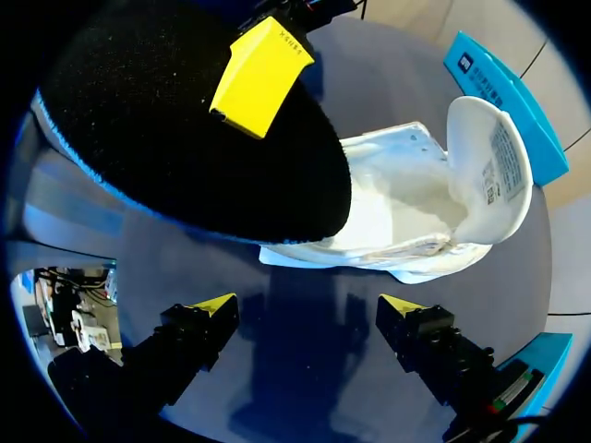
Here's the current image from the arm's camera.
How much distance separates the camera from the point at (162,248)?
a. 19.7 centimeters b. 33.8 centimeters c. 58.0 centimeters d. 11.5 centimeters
a. 19.7 centimeters

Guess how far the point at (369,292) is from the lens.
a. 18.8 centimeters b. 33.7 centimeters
a. 18.8 centimeters

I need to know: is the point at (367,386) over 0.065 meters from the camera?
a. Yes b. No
a. Yes

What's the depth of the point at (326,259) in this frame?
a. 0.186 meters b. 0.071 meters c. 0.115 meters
c. 0.115 meters

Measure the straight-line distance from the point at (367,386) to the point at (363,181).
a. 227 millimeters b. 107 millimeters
a. 227 millimeters

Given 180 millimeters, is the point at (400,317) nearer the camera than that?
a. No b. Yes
b. Yes

